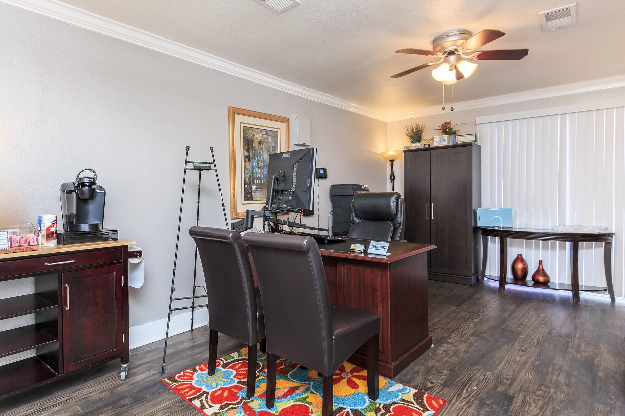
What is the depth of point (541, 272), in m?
4.21
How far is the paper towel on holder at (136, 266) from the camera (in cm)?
255.7
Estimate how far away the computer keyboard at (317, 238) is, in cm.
268.0
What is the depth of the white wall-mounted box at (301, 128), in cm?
417.6
